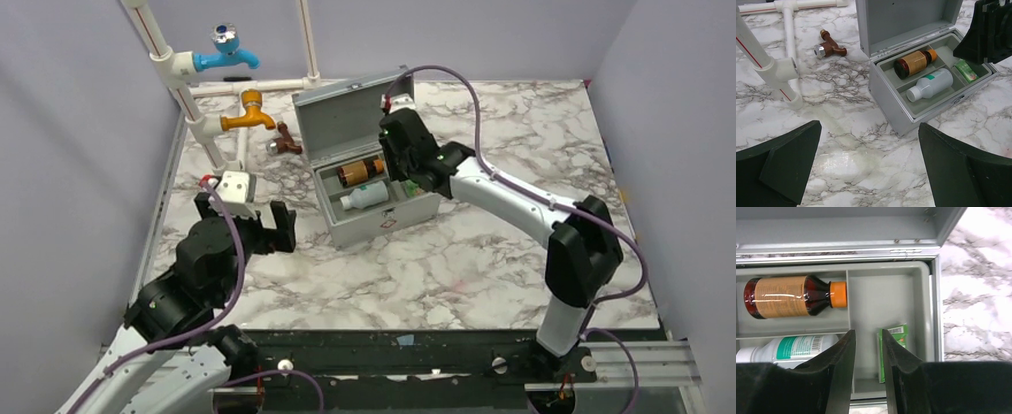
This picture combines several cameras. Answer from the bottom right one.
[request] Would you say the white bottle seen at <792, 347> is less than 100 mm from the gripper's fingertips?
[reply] yes
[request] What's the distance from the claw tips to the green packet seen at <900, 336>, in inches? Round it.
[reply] 2 in
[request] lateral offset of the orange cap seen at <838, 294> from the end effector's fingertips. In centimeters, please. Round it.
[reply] 3 cm left
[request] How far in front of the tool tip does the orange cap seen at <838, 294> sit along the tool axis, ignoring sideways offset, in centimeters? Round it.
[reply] 4 cm
